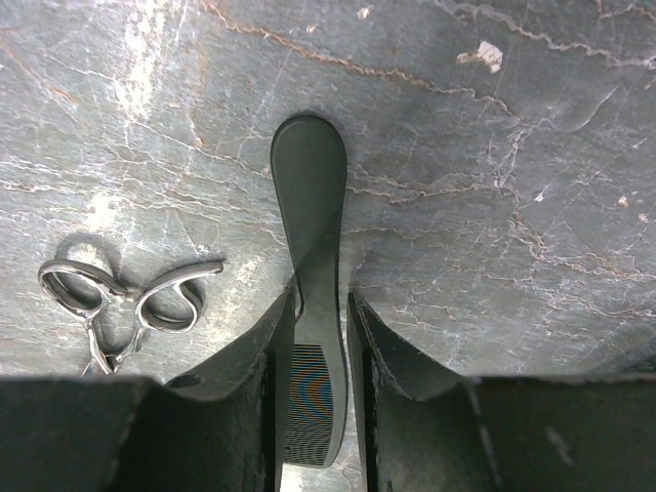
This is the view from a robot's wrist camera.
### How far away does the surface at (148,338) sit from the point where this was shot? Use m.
0.169 m

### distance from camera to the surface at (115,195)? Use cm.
12.5 cm

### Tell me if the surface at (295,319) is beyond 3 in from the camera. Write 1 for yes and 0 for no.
1

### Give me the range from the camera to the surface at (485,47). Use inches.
3.7 in

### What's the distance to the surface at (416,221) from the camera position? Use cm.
12.7 cm

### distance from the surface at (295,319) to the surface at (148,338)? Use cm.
6.7 cm

